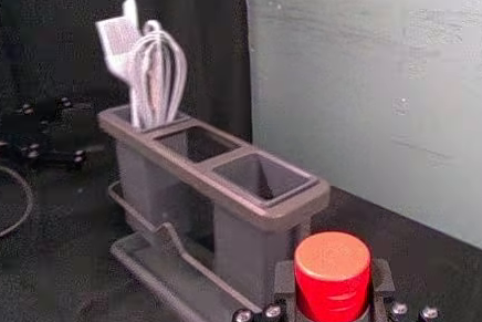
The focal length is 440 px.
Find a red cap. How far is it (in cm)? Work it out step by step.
Location: (333, 261)
Opposite edges: (295, 278), (369, 278)
Size in the image = 369 - 295 = 74 px
Physical size ≈ 2.3 cm
Depth = focal length × physical size / size in the image = 440 × 2.3 / 74 = 13.7 cm
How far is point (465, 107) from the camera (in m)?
0.779
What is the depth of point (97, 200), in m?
0.551
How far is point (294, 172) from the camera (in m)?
0.315
